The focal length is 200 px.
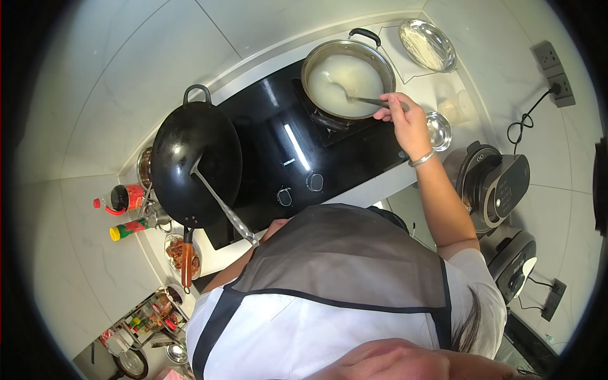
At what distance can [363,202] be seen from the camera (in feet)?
1.79

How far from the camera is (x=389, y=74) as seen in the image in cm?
37.8

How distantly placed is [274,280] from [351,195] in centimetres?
38.5

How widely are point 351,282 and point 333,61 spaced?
49.7 cm

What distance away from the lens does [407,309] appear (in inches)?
6.70

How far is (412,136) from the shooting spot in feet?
0.92

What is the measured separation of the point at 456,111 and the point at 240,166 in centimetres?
70.7

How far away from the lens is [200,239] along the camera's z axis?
61.0cm

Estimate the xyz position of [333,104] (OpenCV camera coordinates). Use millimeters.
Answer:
(53, -204, 445)

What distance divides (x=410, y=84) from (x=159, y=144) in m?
0.82

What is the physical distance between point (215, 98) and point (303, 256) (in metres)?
0.60

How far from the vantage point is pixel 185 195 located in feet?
1.47

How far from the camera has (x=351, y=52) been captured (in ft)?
1.35

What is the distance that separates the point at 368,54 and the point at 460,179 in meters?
0.41

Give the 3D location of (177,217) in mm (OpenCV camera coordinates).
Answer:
(-376, 83, 448)

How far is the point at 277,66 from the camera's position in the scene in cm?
54.1

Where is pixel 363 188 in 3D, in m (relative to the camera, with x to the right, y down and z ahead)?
(0.153, 0.002, 0.566)

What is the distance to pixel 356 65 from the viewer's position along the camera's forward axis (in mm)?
430
